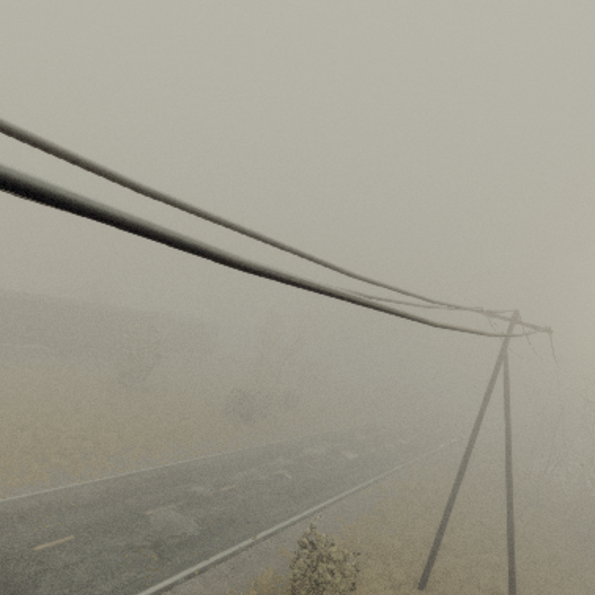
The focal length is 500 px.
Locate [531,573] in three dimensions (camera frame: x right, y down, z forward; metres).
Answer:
(11.66, 13.95, 26.03)

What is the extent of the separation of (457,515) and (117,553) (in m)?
21.2

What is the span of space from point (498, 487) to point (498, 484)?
0.40 metres

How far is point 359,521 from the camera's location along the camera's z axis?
2682cm

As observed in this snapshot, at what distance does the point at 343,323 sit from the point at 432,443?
24.7 metres

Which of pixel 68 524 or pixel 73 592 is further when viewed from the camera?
pixel 68 524

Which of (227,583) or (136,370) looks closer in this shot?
(227,583)

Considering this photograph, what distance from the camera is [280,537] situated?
22513 millimetres

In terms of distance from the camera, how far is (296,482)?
96.2 ft

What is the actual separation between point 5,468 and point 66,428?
6423mm

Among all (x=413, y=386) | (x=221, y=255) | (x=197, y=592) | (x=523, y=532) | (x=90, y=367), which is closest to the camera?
(x=221, y=255)

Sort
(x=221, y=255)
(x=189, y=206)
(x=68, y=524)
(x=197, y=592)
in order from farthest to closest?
(x=68, y=524) > (x=197, y=592) > (x=189, y=206) > (x=221, y=255)

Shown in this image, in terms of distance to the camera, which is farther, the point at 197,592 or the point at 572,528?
the point at 572,528

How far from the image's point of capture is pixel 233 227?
4509 millimetres

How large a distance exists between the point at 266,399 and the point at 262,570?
73.7ft
